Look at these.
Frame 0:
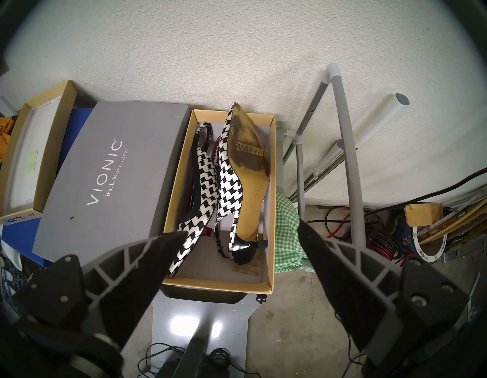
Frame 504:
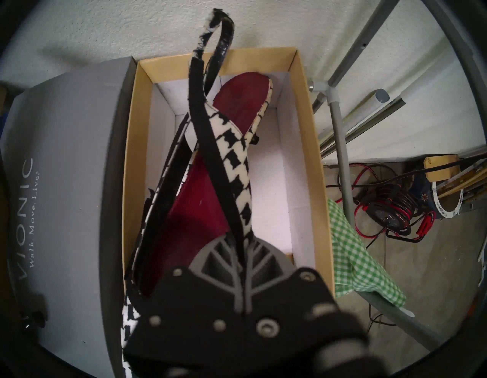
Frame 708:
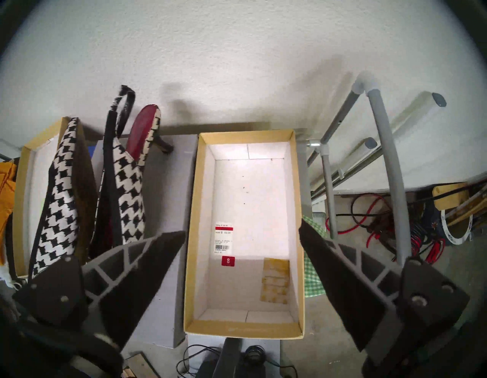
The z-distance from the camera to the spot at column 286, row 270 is 29.6 centimetres.
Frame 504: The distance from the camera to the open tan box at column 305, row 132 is 14.8 centimetres.
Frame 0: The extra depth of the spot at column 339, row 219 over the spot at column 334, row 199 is 18.1 centimetres.
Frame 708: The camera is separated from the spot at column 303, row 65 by 22.0 centimetres.
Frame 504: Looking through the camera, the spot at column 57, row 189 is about 11.1 centimetres away.
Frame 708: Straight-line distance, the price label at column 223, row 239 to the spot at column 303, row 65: 28.9 centimetres.
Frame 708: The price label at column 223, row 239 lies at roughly 32.2 centimetres from the camera.
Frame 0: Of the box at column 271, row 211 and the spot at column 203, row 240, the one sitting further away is the spot at column 203, row 240.
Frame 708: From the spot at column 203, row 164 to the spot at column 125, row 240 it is 15.6 centimetres.
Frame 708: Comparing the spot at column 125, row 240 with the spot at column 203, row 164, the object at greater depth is the spot at column 203, row 164.
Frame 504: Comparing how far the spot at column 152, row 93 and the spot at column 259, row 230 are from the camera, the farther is the spot at column 259, row 230.
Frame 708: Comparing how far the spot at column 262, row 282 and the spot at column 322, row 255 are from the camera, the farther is the spot at column 262, row 282.
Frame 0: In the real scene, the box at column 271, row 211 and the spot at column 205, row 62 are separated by 26.3 centimetres, point to point.
